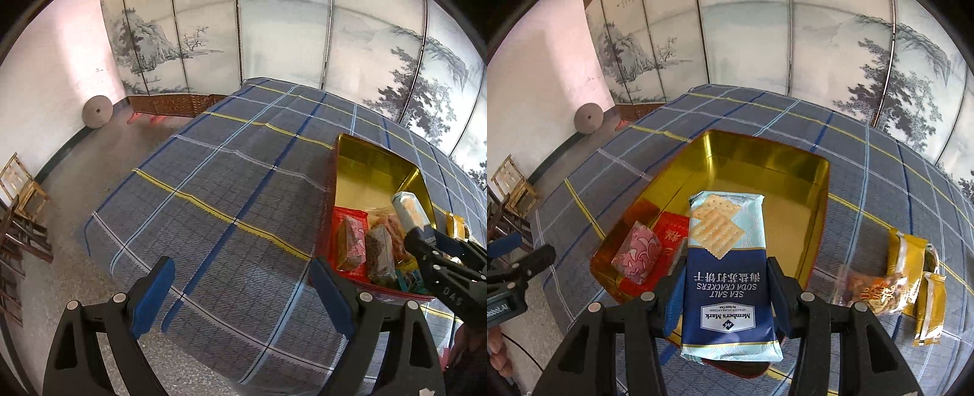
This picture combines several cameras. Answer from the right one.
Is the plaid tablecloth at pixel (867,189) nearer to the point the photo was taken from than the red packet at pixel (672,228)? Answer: no
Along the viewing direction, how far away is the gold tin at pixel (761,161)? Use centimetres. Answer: Somewhere near 25.3 centimetres.
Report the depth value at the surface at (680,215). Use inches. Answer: Estimated at 8.3 inches.
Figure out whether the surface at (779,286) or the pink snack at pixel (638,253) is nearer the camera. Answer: The surface at (779,286).
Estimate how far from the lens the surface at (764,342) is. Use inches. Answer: It's roughly 3.1 inches from the lens.
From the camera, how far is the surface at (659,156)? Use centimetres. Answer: Roughly 30.3 centimetres.
